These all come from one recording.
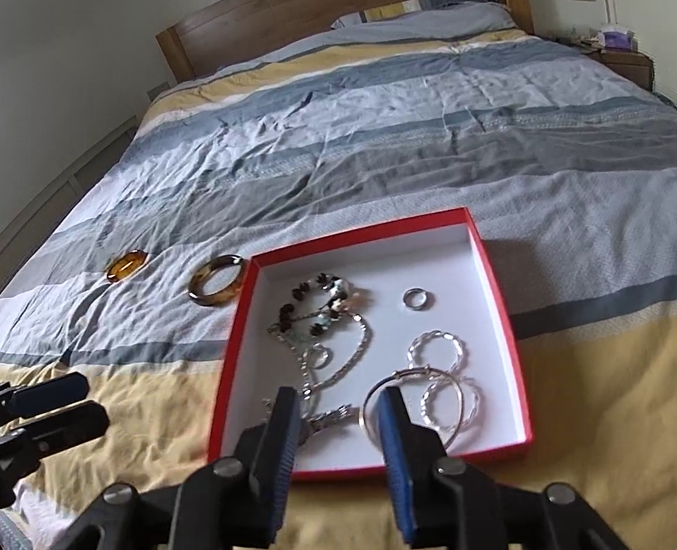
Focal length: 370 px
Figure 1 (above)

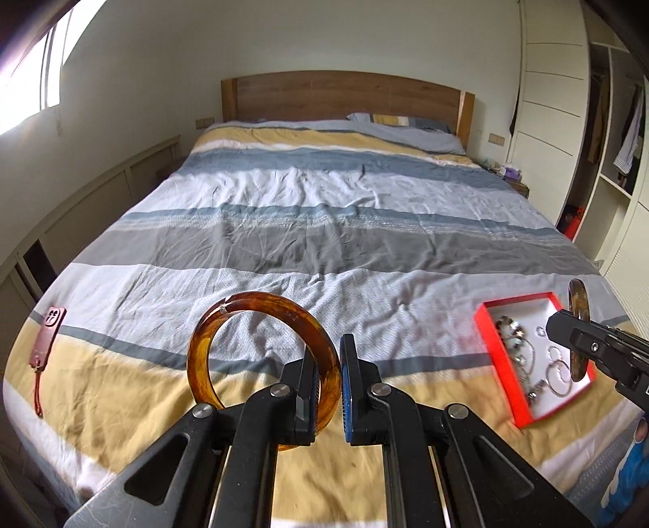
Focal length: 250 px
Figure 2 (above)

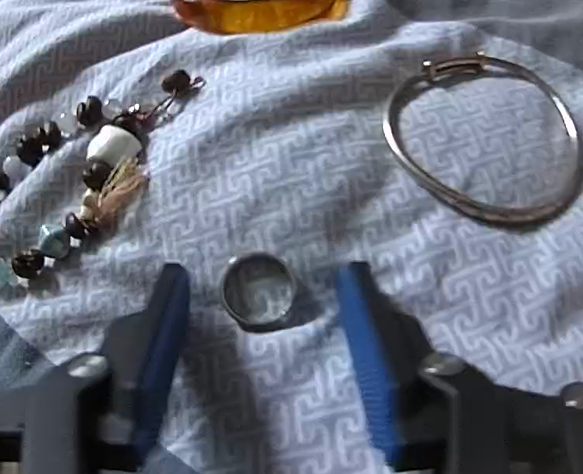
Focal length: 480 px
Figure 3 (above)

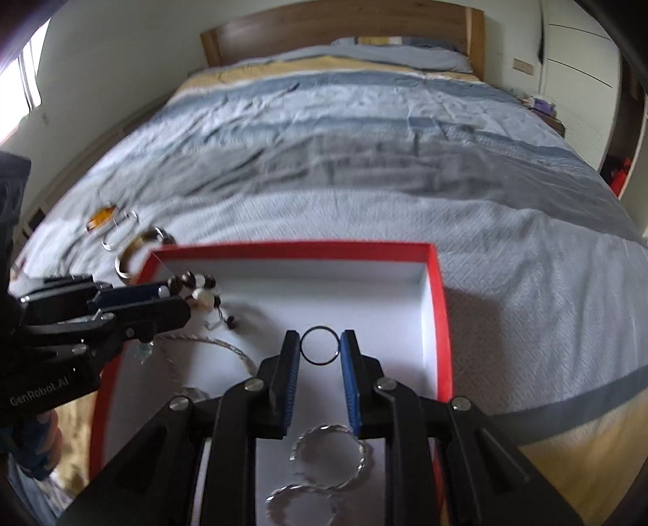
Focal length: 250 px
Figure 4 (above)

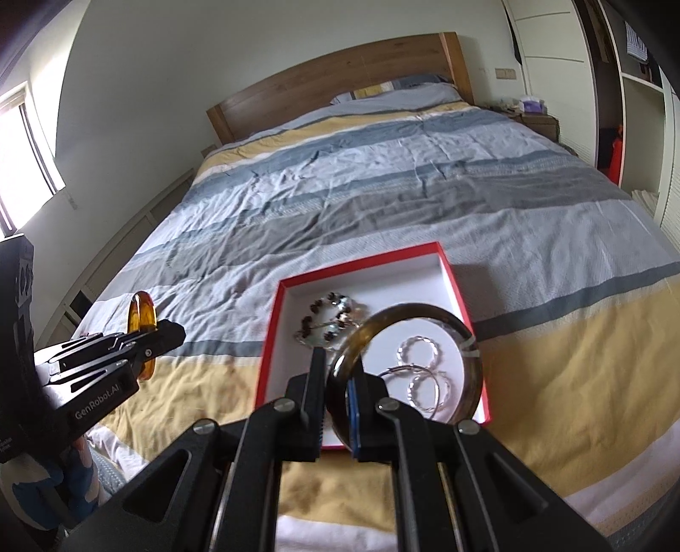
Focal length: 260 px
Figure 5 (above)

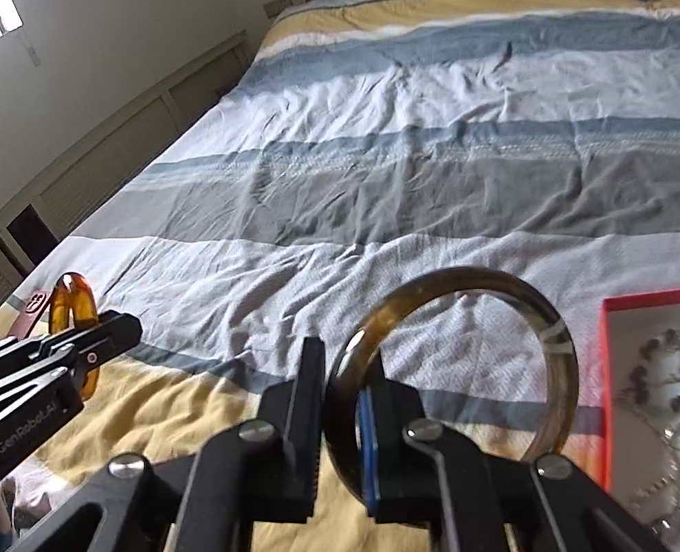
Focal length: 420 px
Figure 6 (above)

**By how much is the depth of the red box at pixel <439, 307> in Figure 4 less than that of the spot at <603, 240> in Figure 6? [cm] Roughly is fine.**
24

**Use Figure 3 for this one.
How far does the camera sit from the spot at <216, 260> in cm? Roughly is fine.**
13

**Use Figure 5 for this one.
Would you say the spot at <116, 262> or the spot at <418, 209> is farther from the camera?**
spot at <116, 262>

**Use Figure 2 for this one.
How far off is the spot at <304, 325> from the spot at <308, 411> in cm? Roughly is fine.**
4

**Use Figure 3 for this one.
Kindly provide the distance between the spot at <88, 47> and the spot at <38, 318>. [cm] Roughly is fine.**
12

